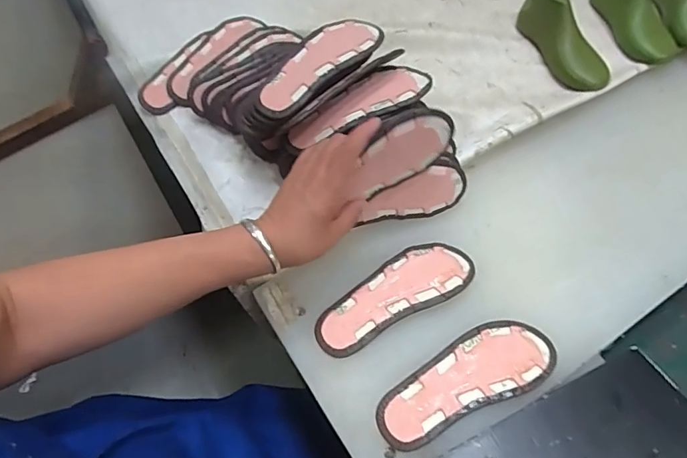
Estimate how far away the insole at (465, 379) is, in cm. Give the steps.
Opposite edges: (377, 425), (546, 336)
Physical size ~ 17.6 cm
Size in pixels = sqrt((546 - 377)**2 + (425 - 336)**2) = 191 px
Focal length ~ 480 px
Depth = focal length * physical size / size in pixels = 480 * 17.6 / 191 = 44.2 cm
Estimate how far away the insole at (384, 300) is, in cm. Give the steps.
Opposite edges: (317, 342), (468, 255)
Physical size ~ 17.8 cm
Size in pixels = sqrt((468 - 317)**2 + (342 - 255)**2) = 174 px
Depth = focal length * physical size / size in pixels = 480 * 17.8 / 174 = 49.1 cm
